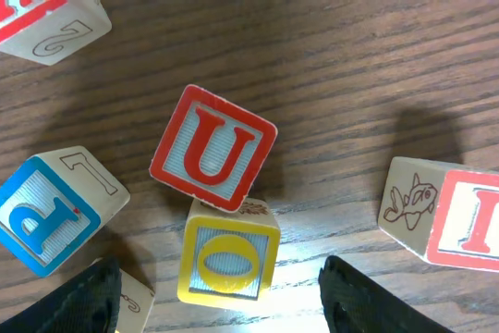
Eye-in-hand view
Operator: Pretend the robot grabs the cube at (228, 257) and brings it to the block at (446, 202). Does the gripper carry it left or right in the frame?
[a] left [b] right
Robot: b
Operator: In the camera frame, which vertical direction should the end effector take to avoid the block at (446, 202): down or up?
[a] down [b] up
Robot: a
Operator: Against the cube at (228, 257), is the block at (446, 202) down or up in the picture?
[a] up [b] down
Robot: a
